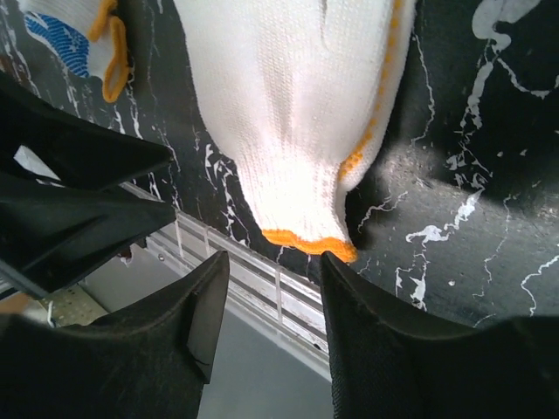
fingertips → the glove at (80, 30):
0.266 meters
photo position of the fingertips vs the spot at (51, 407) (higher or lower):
higher
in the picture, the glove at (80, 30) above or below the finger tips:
above
